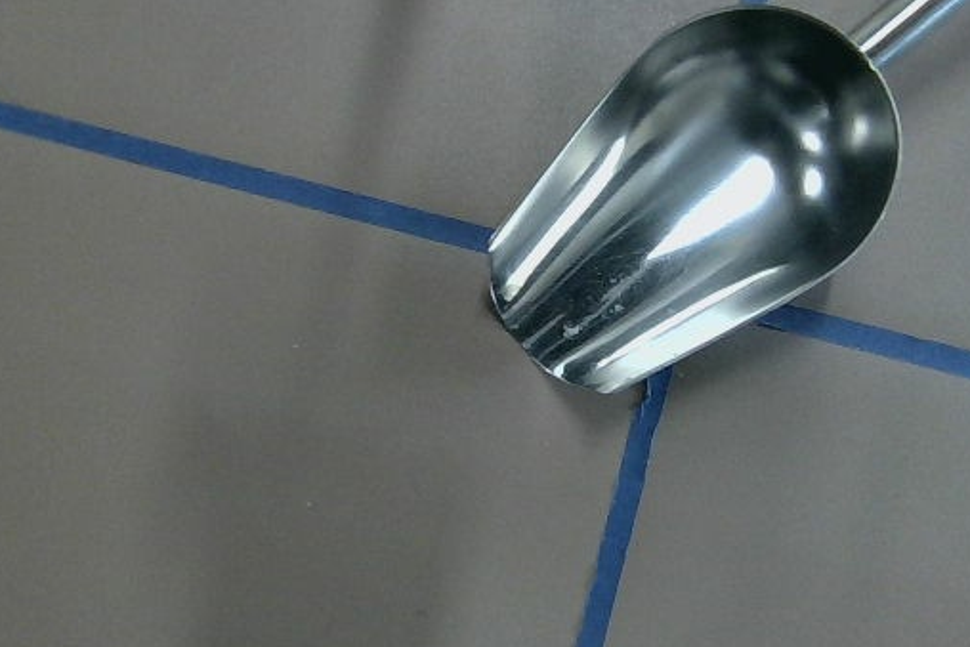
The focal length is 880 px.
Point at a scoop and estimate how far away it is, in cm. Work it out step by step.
Pixel: (728, 174)
Opposite edges: (701, 17), (893, 185)
Span in the image = sqrt((893 - 701)**2 + (185 - 17)**2) = 255 px
Real span ~ 8.4 cm
Depth = focal length * real span / span in the image = 880 * 8.4 / 255 = 29.0 cm
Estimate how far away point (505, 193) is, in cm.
33.4
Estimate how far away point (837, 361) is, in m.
0.33
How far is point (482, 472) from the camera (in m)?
0.33
